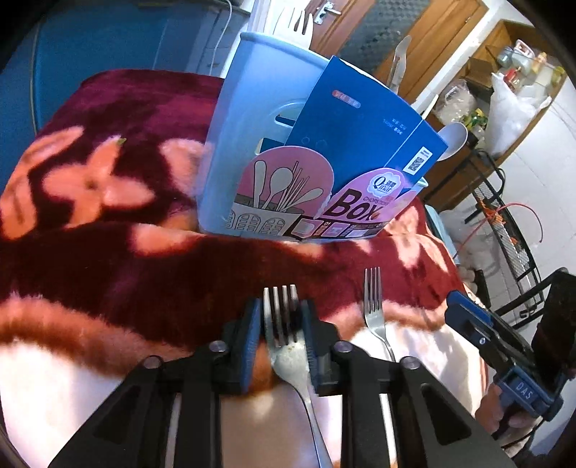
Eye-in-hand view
Figure out the depth difference between the spot at pixel (x=162, y=84) and the closer white spoon at (x=454, y=139)
In centimetres, please. Just the number.
5.9
For the spot at pixel (x=298, y=253) and the spot at pixel (x=350, y=143), which is farther from the camera?
spot at pixel (x=298, y=253)
Between the spot at pixel (x=241, y=377) and the spot at pixel (x=189, y=329), which is further from where the shot was taken?
spot at pixel (x=189, y=329)
From the camera's point of view, how much farther is the spot at pixel (x=187, y=300) than the spot at pixel (x=321, y=81) (centimetres)? Just the number.
3.4
Give an estimate of the distance between the spot at pixel (x=162, y=84) and the white spoon at (x=454, y=139). In centimetres, please. Just the number.
36.2
